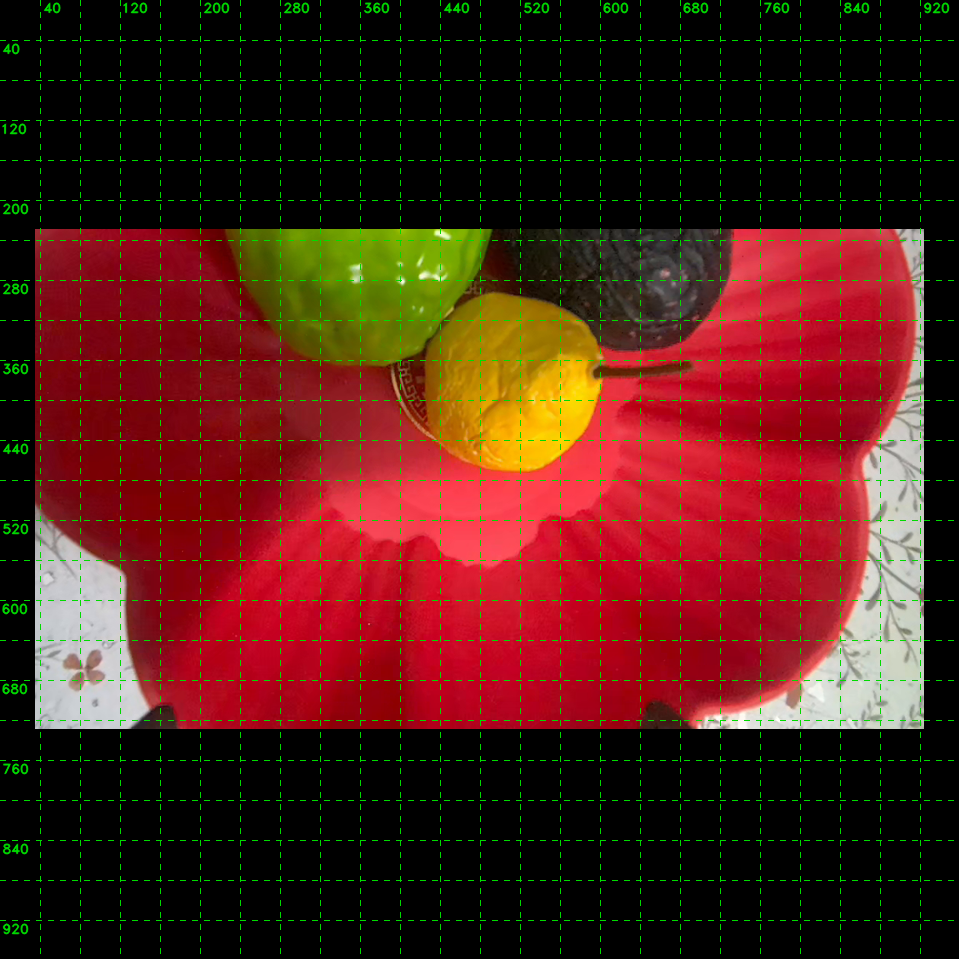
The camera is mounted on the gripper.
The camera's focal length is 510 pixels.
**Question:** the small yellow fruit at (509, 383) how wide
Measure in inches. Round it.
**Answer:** 2 inches

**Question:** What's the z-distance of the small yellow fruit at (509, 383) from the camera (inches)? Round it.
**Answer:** 5 inches

